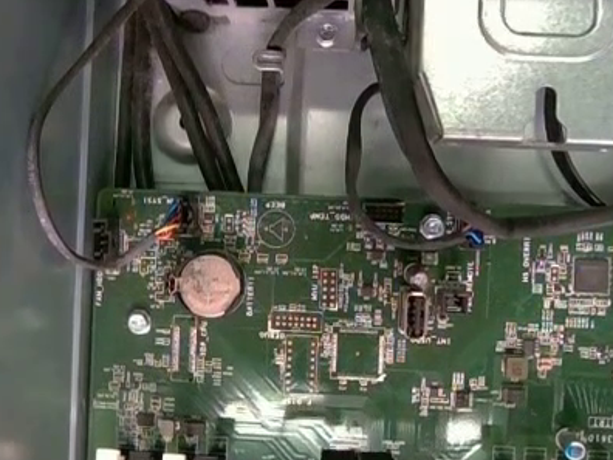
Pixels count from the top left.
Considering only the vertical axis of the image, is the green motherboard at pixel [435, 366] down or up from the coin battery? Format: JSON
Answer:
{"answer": "down"}
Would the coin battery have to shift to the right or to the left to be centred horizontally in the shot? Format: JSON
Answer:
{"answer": "right"}
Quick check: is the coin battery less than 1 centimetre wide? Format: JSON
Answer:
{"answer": false}
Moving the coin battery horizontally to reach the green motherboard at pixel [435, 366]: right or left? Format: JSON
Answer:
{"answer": "right"}
